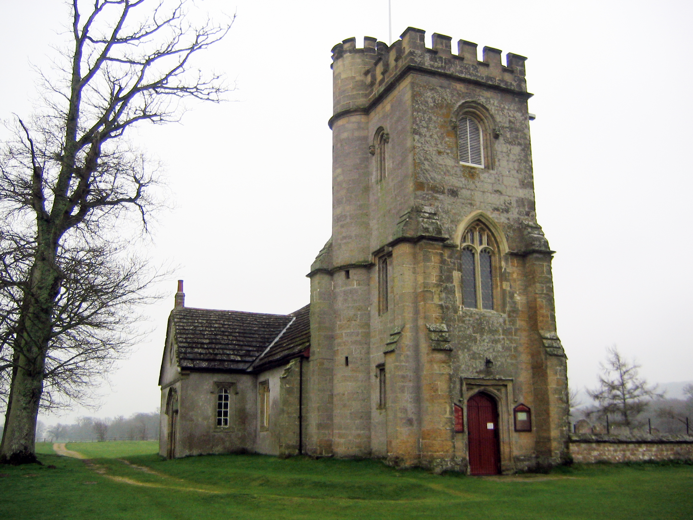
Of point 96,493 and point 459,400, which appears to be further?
point 459,400

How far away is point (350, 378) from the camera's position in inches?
875

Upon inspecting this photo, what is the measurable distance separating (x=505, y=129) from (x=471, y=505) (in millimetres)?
14515

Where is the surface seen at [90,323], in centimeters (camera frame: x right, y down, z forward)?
(-808, 200, 1925)

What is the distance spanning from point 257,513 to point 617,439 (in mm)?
13846

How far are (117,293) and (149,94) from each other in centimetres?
746

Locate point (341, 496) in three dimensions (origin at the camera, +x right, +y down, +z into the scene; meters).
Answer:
(-0.13, 6.03, 15.61)

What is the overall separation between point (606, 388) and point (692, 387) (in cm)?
4899

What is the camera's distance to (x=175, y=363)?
30141 mm

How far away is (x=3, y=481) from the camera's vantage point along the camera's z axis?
15898mm

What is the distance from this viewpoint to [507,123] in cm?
2347

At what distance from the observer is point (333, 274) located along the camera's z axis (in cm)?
2386

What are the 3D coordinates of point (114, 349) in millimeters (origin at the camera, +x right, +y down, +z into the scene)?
(-7818, 3012, 20547)

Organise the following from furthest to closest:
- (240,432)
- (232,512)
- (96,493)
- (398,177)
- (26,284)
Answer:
(240,432), (398,177), (26,284), (96,493), (232,512)

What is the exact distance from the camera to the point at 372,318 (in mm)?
22453

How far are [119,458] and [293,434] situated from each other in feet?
48.4

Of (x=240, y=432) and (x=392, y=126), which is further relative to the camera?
(x=240, y=432)

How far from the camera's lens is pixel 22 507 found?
42.0 ft

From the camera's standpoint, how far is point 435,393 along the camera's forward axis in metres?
18.8

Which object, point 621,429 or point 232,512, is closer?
point 232,512

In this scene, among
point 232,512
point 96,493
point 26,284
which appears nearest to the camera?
point 232,512

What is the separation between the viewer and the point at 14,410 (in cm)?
1895

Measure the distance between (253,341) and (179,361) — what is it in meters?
4.41
